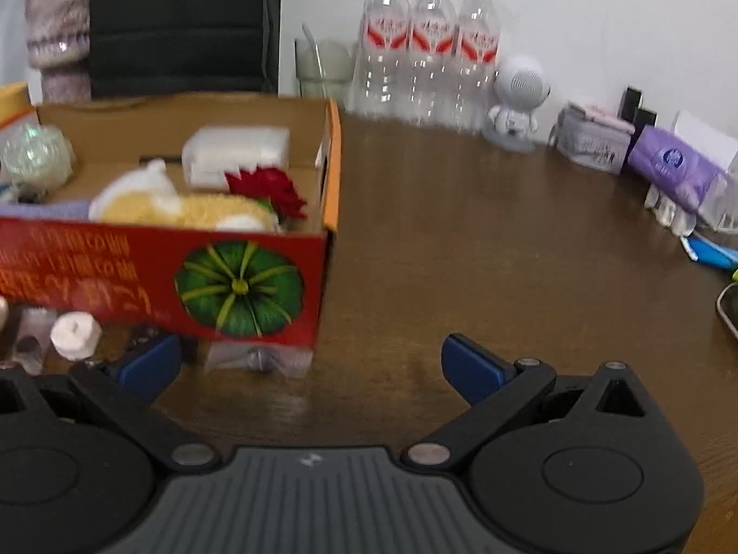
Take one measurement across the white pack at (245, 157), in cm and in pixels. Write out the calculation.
Real size ≈ 8.8 cm
Opposite edges: (181, 159), (288, 157)
Size in pixels = √((288 − 181)² + (159 − 157)²) = 107 px
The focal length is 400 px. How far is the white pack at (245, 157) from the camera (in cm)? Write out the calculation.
Distance = focal length × real size ÷ size in pixels = 400 × 8.8 ÷ 107 = 32.9 cm
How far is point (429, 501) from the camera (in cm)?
4.5
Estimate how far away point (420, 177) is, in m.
0.392
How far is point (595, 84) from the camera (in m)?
0.493
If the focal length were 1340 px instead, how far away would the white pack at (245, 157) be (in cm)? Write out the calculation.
Distance = focal length × real size ÷ size in pixels = 1340 × 8.8 ÷ 107 = 110.2 cm
